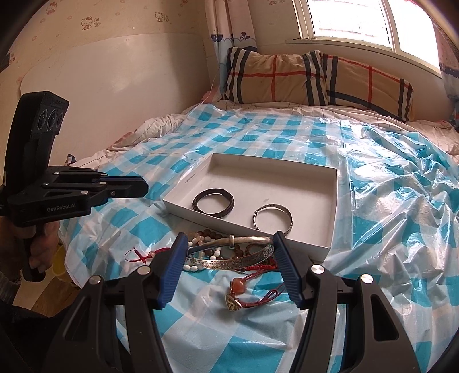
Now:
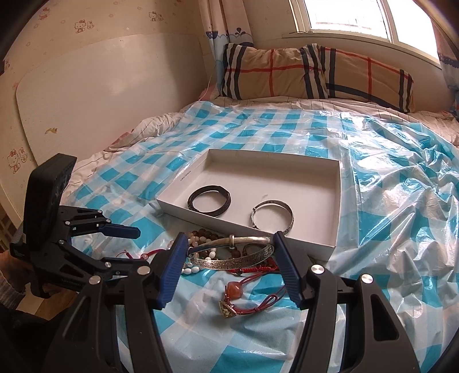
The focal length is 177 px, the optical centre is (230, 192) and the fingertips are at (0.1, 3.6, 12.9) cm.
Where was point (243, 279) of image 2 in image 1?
[246, 275]
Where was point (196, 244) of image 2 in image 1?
[201, 243]
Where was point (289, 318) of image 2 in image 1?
[288, 311]
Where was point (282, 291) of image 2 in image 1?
[282, 287]
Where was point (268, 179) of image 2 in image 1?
[270, 184]
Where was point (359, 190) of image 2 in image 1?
[354, 197]
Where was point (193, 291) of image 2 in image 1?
[200, 287]
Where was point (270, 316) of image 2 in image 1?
[272, 309]
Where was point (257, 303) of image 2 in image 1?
[259, 297]
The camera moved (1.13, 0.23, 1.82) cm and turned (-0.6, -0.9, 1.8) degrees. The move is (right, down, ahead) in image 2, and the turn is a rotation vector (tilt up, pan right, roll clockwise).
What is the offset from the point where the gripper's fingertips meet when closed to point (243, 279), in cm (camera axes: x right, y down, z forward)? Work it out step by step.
Same point in image 1: (246, 275)
Lens distortion: small
Without the rotation = (246, 275) rotated by (0.6, 0.9, -1.8) degrees = (251, 272)
Disparity in x = 251 - 243 = 8 px, too small to triangulate
Estimated depth ~ 18.4 cm
Right of the camera ~ 1.4 cm
Down from the camera ~ 9.8 cm
From the fingertips = (right, down, depth) - fingertips = (1.4, 9.8, 18.4) - (0.1, 3.6, 12.9) = (1.3, 6.2, 5.5) cm
Between the fingers? no
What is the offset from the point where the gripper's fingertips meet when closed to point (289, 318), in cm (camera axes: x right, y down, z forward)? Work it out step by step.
Same point in image 1: (288, 311)
Lens distortion: too large to triangulate
Estimated depth ~ 12.8 cm
Right of the camera ~ 5.5 cm
Down from the camera ~ 11.7 cm
From the fingertips = (right, down, depth) - fingertips = (5.5, 11.7, 12.8) - (0.1, 3.6, 12.9) = (5.4, 8.1, -0.1) cm
Between the fingers? no
